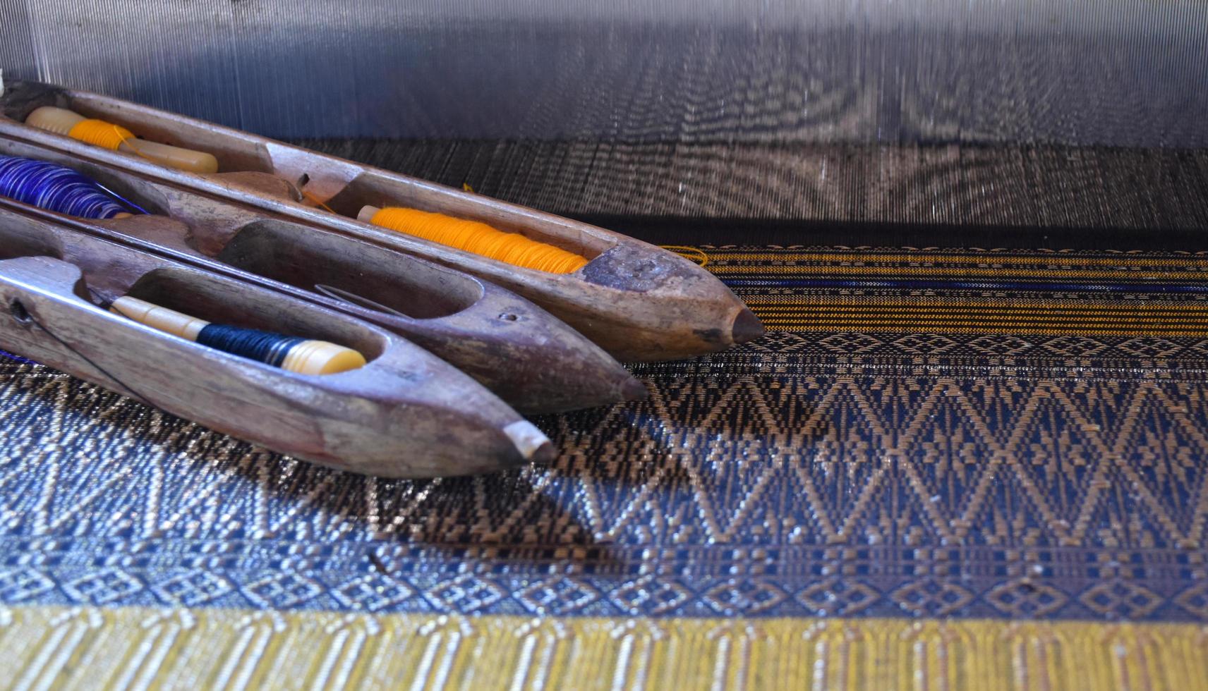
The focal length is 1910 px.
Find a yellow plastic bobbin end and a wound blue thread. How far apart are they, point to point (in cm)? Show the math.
Yellow plastic bobbin end: at (322, 359), depth ≈ 53.1 cm
Wound blue thread: at (248, 342), depth ≈ 54.5 cm
Offset in the image plane ≈ 2.3 cm
Depth offset = 54.5 - 53.1 = 1.4 cm
Total distance = √(offset in the image plane² + depth offset²) = √(2.3² + 1.4²) = 2.7 cm
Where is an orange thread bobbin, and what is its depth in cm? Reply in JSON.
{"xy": [475, 238], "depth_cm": 62.0}
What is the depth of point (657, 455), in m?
0.57
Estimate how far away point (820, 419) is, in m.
0.58
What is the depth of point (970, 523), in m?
0.54
